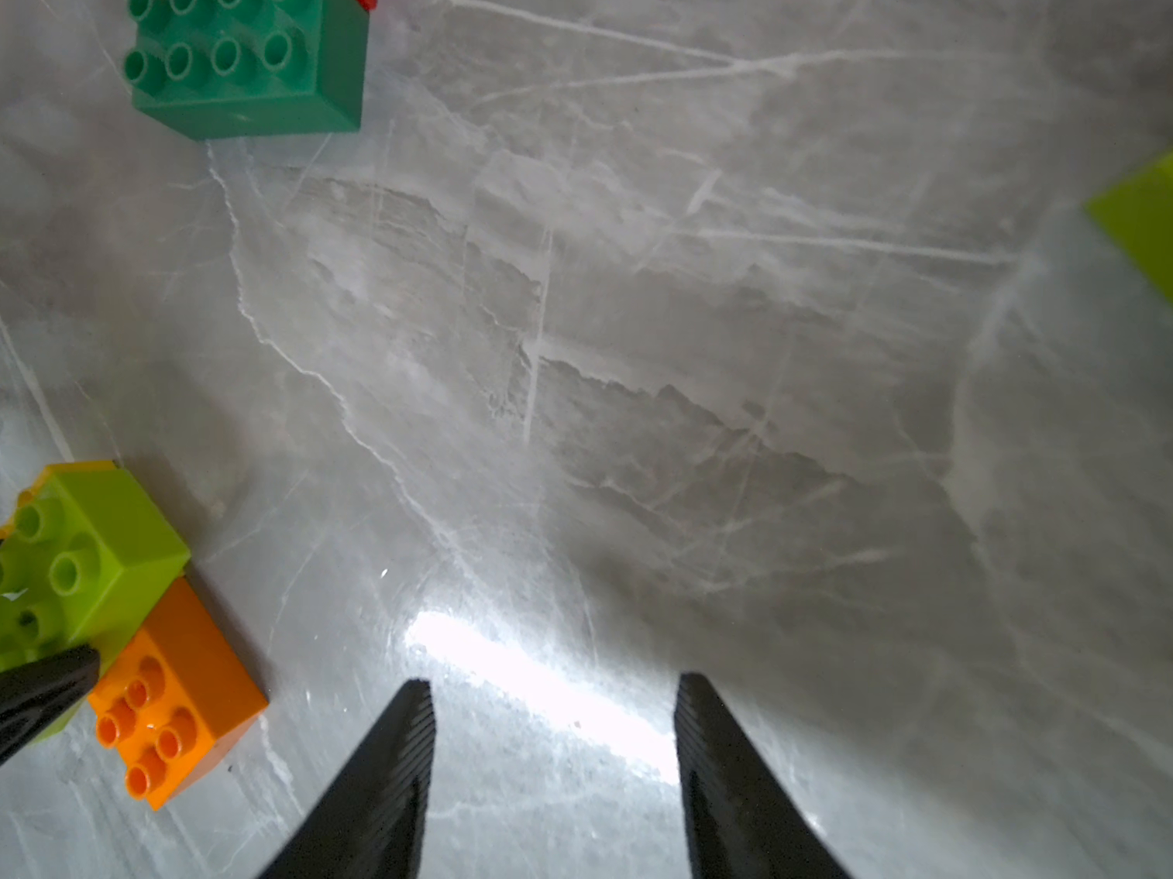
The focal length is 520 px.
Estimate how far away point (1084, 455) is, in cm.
10.4
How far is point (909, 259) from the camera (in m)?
0.112
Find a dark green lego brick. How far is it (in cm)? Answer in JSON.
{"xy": [243, 60], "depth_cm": 13.6}
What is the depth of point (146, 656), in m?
0.143
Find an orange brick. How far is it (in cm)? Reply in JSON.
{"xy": [176, 699], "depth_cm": 14.2}
